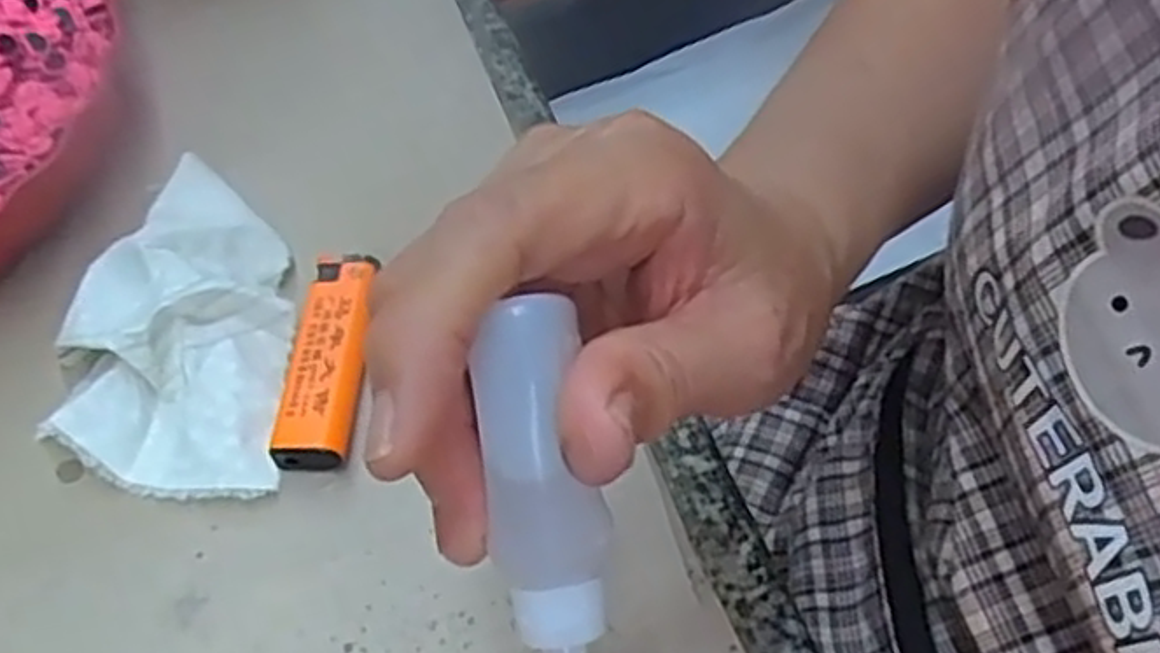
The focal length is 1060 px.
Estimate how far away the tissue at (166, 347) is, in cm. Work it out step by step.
Opposite edges: (188, 152), (188, 500)
True size ~ 11.9 cm
Size in pixels = 500 - 152 = 348 px
Depth = focal length * true size / size in pixels = 1060 * 11.9 / 348 = 36.2 cm
